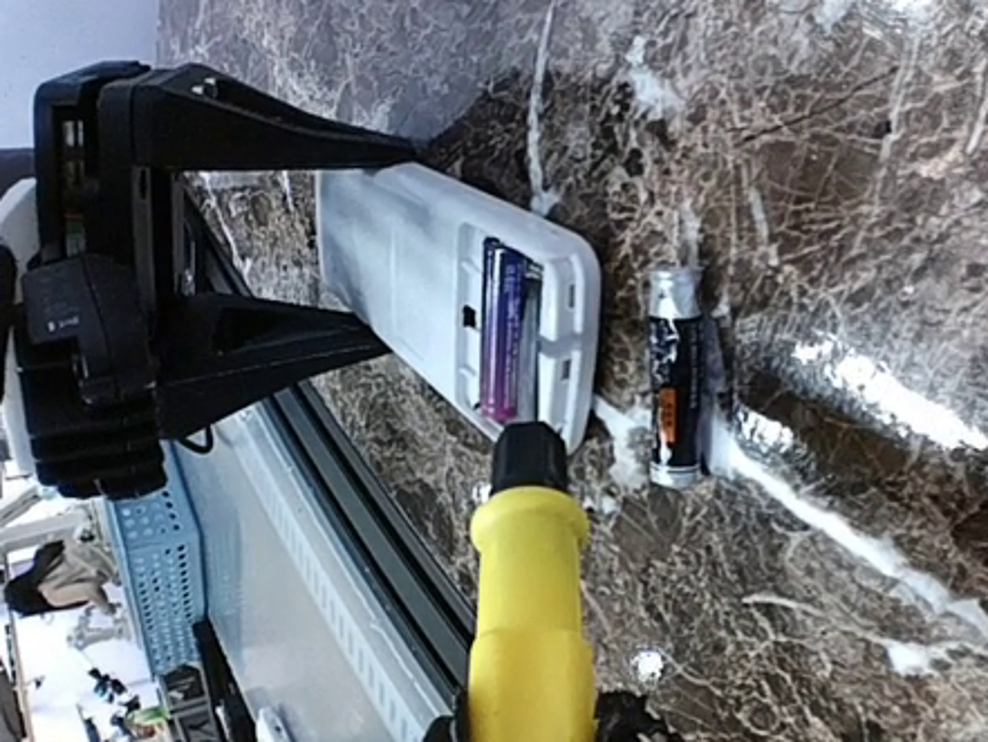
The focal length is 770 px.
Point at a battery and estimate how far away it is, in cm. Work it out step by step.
Pixel: (677, 326)
Endpoints: (676, 267), (676, 487)
Apparent span = 487 - 267 = 220 px
Actual span ≈ 4.2 cm
Distance = focal length · actual span / apparent span = 770 · 4.2 / 220 = 14.7 cm
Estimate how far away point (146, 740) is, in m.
2.625
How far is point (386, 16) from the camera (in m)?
0.228
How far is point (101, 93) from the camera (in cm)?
15.6
